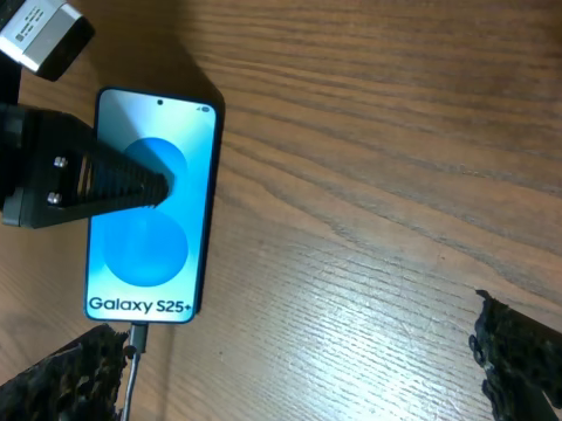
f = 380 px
* **the phone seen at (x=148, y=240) left-right relation to gripper:** left
* **the phone forward separation from fingertips along the approach axis (centimeters):** 14.9
